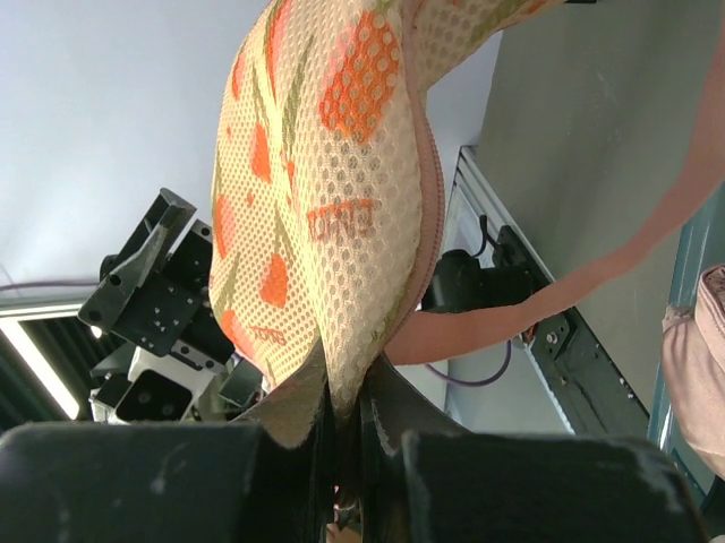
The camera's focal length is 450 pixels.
Camera distance of point x=361, y=180?
A) 15.4 centimeters
B) 8.4 centimeters
C) 4.6 centimeters
D) 28.3 centimeters
Answer: B
hey which is further back, point x=314, y=274 or point x=590, y=34
A) point x=590, y=34
B) point x=314, y=274
Answer: A
How far back from point x=152, y=396 is point x=586, y=343 along the optical axis?
A) 17.5 centimeters
B) 28.9 centimeters
C) 10.6 centimeters
Answer: A
is point x=441, y=261 closer than 20 centimeters to the camera
A) Yes
B) No
Answer: B
Depth to point x=511, y=249, please.
A) 61.9 centimeters
B) 14.7 centimeters
C) 127.0 centimeters
D) 30.1 centimeters
Answer: A
Estimate how far point x=441, y=261 lies from point x=361, y=180 in the physical scene.
A) 372.6 centimeters
B) 96.0 centimeters
C) 189.2 centimeters
D) 48.8 centimeters
Answer: D
